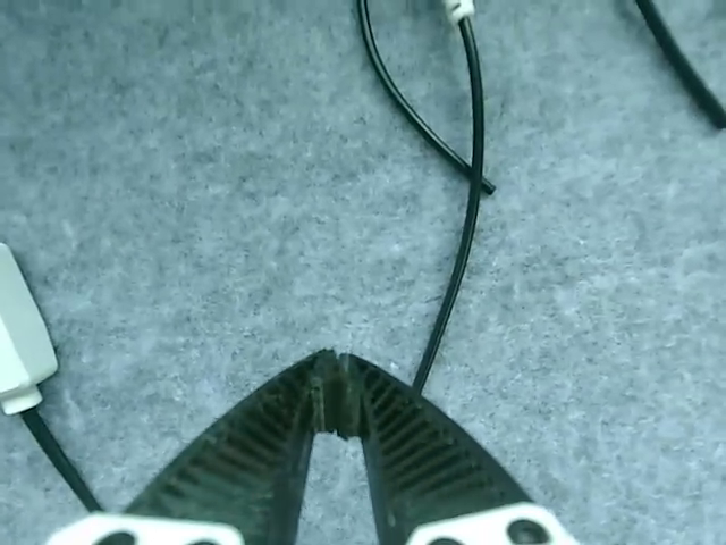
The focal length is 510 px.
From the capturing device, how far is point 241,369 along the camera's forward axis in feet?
0.577

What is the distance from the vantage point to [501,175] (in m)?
0.166

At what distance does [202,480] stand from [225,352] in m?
0.096

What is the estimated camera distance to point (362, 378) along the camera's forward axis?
0.116m

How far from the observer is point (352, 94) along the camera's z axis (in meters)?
0.168

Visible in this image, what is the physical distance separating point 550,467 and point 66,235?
0.183 metres

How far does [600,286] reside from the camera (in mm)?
167

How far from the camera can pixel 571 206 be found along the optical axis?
16.6 centimetres

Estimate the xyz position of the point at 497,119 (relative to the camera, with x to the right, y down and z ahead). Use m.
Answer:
(0.039, -0.049, 0.165)

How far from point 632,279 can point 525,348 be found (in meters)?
0.040

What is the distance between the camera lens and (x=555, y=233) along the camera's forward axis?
0.546 ft

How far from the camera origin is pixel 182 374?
0.582ft

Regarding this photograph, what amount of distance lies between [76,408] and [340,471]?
96mm

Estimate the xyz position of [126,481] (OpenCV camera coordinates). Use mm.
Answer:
(-88, 74, 181)

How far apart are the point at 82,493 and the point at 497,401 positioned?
148 millimetres

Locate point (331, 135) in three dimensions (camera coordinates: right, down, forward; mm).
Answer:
(-15, -45, 169)

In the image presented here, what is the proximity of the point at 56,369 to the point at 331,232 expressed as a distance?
107 mm

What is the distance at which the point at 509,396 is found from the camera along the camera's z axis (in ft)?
0.561
